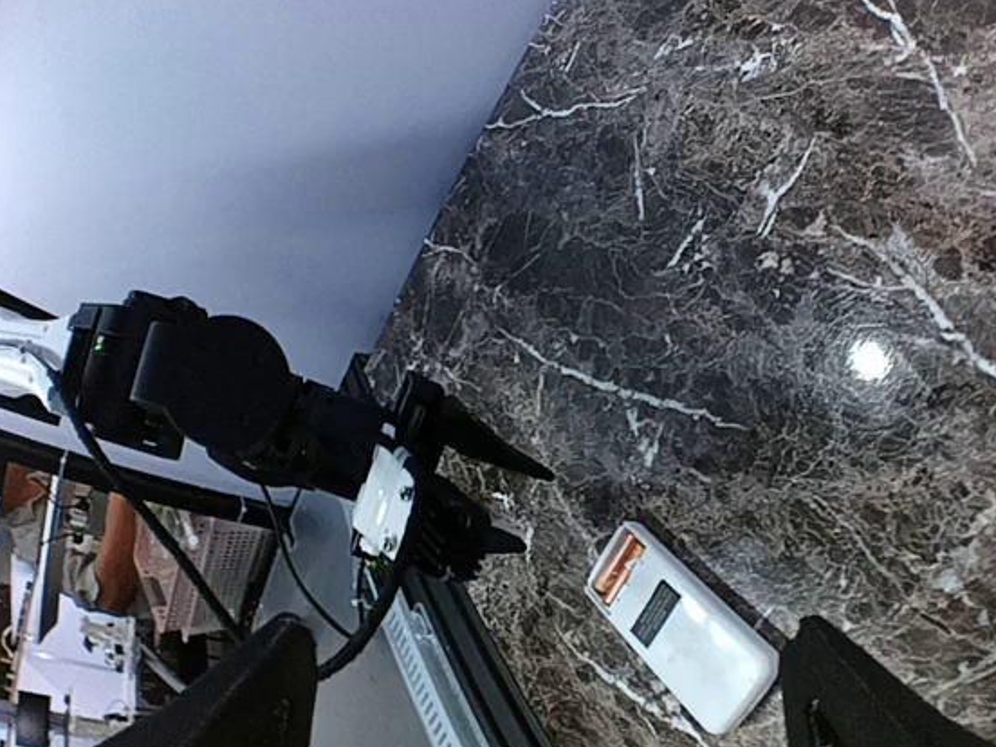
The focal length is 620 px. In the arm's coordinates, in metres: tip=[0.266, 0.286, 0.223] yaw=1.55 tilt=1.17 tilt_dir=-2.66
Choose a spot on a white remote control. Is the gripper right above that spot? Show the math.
White remote control: pixel (713, 661)
Going straight down, the gripper lands at: (921, 614)
Gap right in the picture ≈ -0.103 m
Gap up in the picture ≈ -0.009 m
Picture right, in the arm's axes = (cos(yaw), sin(yaw)) = (cos(1.55), sin(1.55)) = (0.021, 1.000)
Picture up, in the arm's axes = (-sin(yaw), cos(yaw)) = (-1.000, 0.021)
Move = gap right × picture right + gap up × picture up = -0.103 × (0.021, 1.000) + (-0.009) × (-1.000, 0.021) = (0.007, -0.103) m
New position = tip + move = (0.266, 0.286) + (0.007, -0.103) = (0.273, 0.183) m
Length of the move = √(0.007² + (-0.103)²) = 0.103 m
Lined up (within 0.02 m)? 0.103 ≥ 0.02, so no
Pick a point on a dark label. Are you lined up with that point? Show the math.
Dark label: pixel (664, 598)
Going straight down, the gripper lands at: (921, 614)
Gap right in the picture ≈ -0.133 m
Gap up in the picture ≈ 0.026 m
Picture right, in the arm's axes = (cos(yaw), sin(yaw)) = (cos(1.55), sin(1.55)) = (0.021, 1.000)
Picture up, in the arm's axes = (-sin(yaw), cos(yaw)) = (-1.000, 0.021)
Move = gap right × picture right + gap up × picture up = -0.133 × (0.021, 1.000) + 0.026 × (-1.000, 0.021) = (-0.029, -0.132) m
New position = tip + move = (0.266, 0.286) + (-0.029, -0.132) = (0.237, 0.154) m
Length of the move = √((-0.029)² + (-0.132)²) = 0.135 m
Lined up (within 0.02 m)? 0.135 ≥ 0.02, so no
